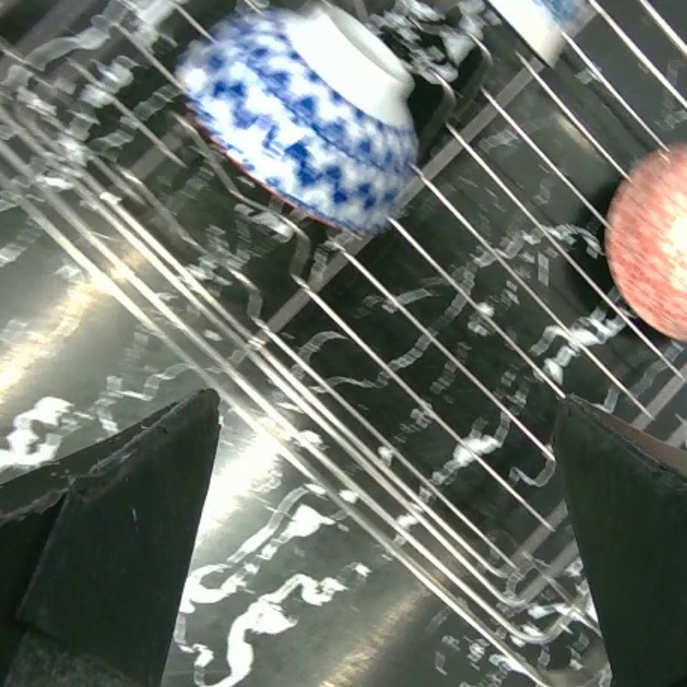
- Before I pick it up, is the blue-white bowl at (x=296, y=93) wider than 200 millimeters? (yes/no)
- No
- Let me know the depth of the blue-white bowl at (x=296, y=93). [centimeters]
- Approximately 22.6 centimeters
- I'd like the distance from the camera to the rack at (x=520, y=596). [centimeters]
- Approximately 36.2 centimeters
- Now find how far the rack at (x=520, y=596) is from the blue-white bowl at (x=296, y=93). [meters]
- Approximately 0.312 meters
